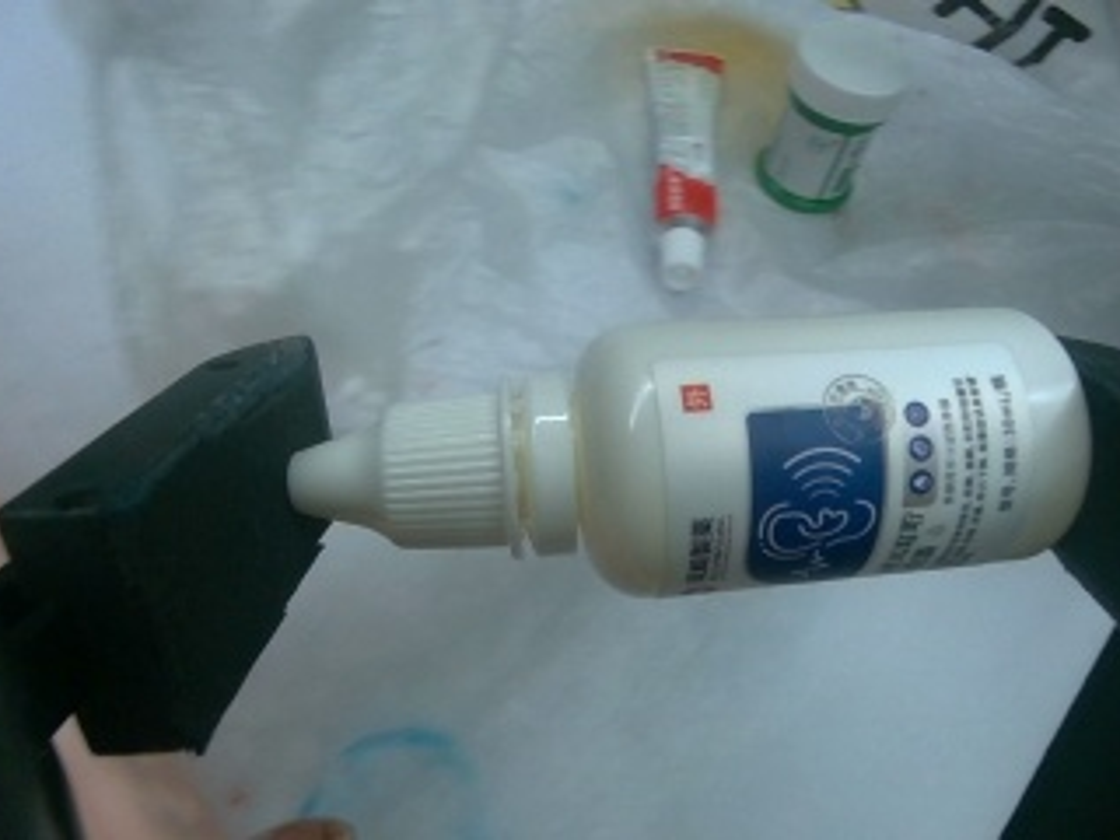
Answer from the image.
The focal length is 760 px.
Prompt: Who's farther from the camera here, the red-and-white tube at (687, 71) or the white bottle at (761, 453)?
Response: The red-and-white tube

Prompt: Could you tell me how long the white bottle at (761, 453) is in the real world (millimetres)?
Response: About 81 millimetres

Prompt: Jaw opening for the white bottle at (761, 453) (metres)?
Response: About 0.027 metres

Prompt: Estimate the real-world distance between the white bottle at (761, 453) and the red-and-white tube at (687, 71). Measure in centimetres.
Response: About 27.6 centimetres

